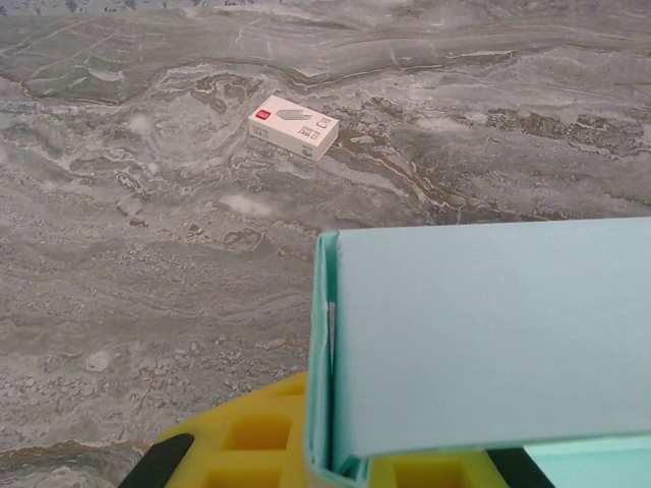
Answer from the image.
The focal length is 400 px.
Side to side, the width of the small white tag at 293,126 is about 1.3 in.
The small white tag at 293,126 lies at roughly 10.4 in from the camera.
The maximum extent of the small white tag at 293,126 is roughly 2.3 in.
